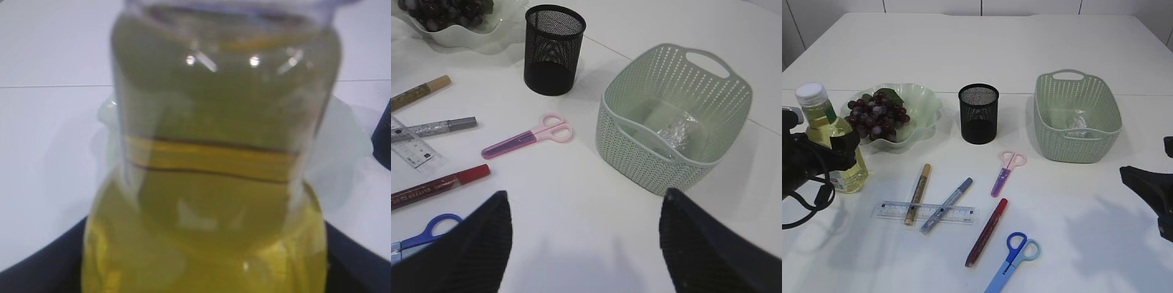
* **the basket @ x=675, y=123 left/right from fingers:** right by 12.8 centimetres
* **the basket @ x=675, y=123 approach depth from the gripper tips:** 27.6 centimetres
